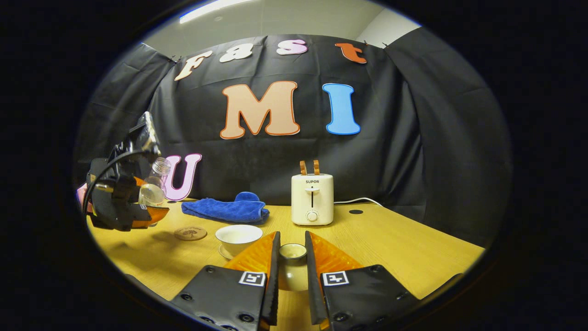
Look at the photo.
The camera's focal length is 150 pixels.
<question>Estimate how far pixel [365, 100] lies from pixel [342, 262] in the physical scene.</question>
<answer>787 millimetres</answer>
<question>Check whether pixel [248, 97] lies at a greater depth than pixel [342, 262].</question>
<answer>Yes</answer>
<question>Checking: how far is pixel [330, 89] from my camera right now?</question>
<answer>628 millimetres</answer>
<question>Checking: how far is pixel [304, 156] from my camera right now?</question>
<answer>667 millimetres</answer>
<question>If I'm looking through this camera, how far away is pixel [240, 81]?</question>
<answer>635 millimetres</answer>
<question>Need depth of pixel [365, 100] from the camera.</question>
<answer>620 millimetres</answer>
